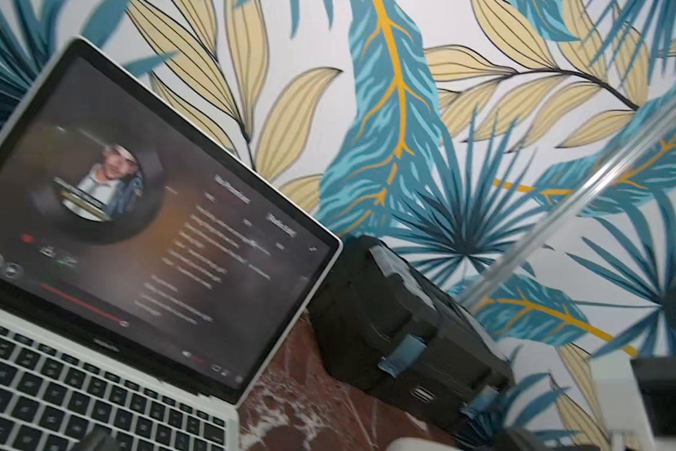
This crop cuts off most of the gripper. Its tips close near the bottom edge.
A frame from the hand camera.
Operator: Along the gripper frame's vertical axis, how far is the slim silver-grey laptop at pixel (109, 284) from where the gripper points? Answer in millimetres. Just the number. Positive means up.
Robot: -120
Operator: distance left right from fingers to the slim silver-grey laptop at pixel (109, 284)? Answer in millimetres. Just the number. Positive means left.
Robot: +176
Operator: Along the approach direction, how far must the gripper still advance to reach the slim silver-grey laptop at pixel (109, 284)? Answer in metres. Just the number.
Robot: 0.229
